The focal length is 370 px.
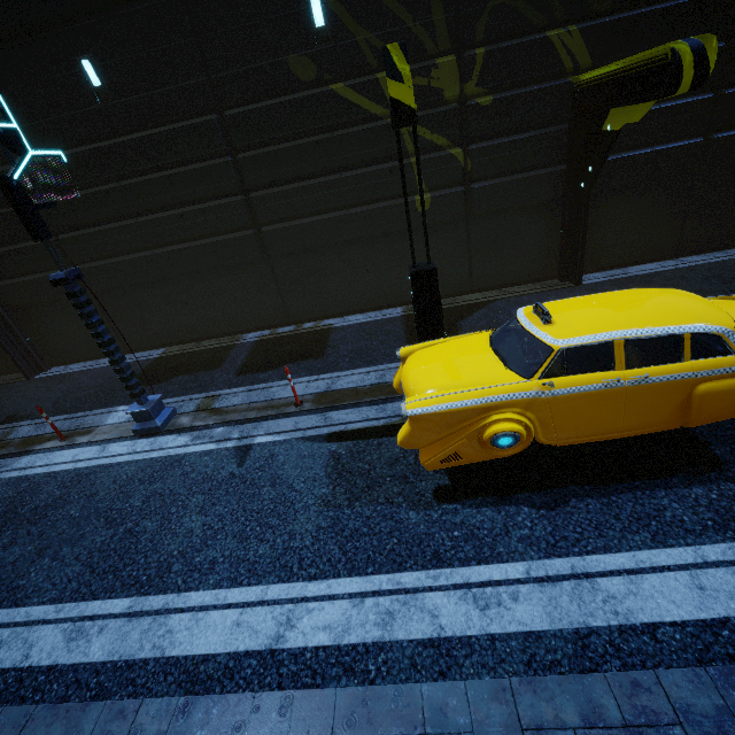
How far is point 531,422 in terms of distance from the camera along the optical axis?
450cm

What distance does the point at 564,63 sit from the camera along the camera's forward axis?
8.57 metres

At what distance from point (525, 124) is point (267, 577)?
36.6 feet

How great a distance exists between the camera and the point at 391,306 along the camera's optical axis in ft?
39.2

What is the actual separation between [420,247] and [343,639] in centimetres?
973

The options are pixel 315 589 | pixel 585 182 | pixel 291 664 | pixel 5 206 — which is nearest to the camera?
pixel 291 664

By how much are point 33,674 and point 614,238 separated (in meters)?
14.8

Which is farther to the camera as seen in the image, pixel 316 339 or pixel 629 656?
pixel 316 339

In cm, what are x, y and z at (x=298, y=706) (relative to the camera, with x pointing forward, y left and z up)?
(355, 67, -328)

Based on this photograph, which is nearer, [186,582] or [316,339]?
[186,582]

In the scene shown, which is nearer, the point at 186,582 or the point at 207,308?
the point at 186,582

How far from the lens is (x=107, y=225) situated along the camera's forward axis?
1067cm

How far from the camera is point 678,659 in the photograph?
331 centimetres

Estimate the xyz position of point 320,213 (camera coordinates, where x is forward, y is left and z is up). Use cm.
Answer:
(1053, 133, 443)

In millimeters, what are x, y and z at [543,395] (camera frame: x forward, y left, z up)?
(4375, -2099, -335)

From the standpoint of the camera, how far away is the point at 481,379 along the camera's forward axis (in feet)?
15.1

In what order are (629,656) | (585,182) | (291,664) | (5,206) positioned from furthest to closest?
(5,206) → (585,182) → (291,664) → (629,656)

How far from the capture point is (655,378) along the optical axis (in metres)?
4.23

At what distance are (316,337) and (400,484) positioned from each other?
20.7 ft

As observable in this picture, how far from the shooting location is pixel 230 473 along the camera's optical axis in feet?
21.6

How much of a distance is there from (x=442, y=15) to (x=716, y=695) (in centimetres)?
1202

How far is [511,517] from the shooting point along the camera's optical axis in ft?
15.8

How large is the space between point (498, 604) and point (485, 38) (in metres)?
11.3
